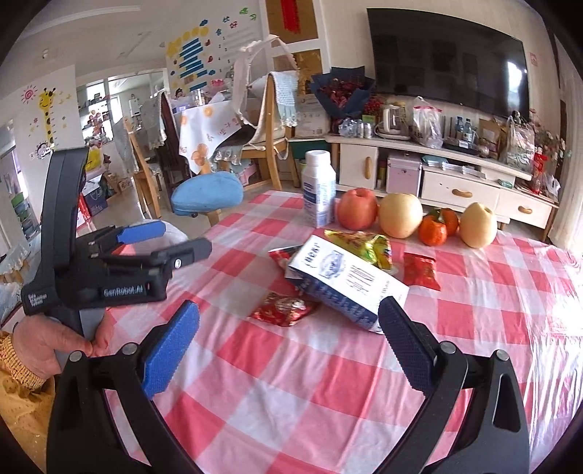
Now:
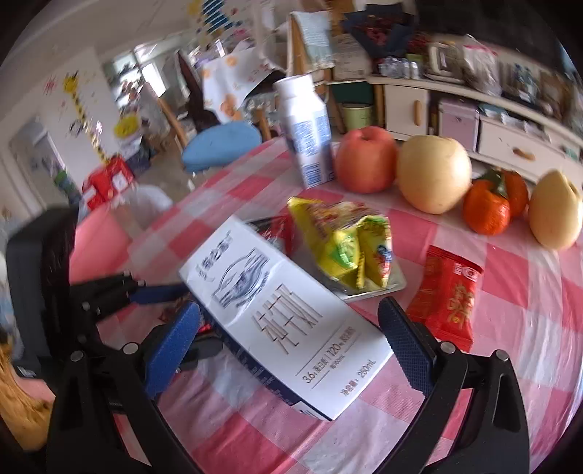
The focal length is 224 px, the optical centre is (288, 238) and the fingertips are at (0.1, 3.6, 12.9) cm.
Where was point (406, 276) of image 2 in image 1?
[396, 267]
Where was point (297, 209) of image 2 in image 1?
[332, 236]
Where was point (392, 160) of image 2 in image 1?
[376, 208]
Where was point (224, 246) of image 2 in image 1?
[315, 250]
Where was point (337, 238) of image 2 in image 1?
[366, 246]
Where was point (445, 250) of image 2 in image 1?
[413, 253]
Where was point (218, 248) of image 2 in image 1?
[312, 251]
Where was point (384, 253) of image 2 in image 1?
[388, 252]
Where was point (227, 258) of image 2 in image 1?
[320, 256]
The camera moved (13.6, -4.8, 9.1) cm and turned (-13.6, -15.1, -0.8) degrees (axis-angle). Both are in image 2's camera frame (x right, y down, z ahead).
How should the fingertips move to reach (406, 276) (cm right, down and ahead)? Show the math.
In image 1: (396, 267)
Lens distortion: too large to triangulate
Estimated depth ≈ 15.9 cm
Right of the camera ≈ 9.4 cm
Down from the camera ≈ 3.1 cm
From the fingertips = (right, down, depth) - fingertips = (9.4, 3.1, 15.9) - (0.1, 3.6, 12.9) = (9.3, -0.5, 3.0) cm
Would the fingertips close on that exact spot? no
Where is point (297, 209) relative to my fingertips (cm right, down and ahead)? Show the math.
In image 1: (332, 236)
Lens distortion: small
Without the rotation = (332, 236) rotated by (13.6, 15.1, 0.8) degrees = (402, 180)
Disparity in x = 402 - 297 = 105 px
Pixels from centre = 402 - 288 = 114 px
Depth = (focal length × move right - pixels from centre × move ahead) / disparity = (224 × 13.6 - 114 × 9.1) / 105 = (3046.4 - 1037.4) / 105 = 2009 / 105 = 19.1 cm
Right of the camera = (x - centre x) × depth / focal length = (297 - 288) × 19.1 / 224 = 0.8 cm
Down from the camera = (y - centre y) × depth / focal length = (209 - 238) × 19.1 / 224 = -2.5 cm
From the fingertips = (right, down, depth) - fingertips = (0.8, -2.5, 19.1) - (0.1, 3.6, 12.9) = (0.7, -6.1, 6.2) cm
Would the fingertips close on that exact spot? no
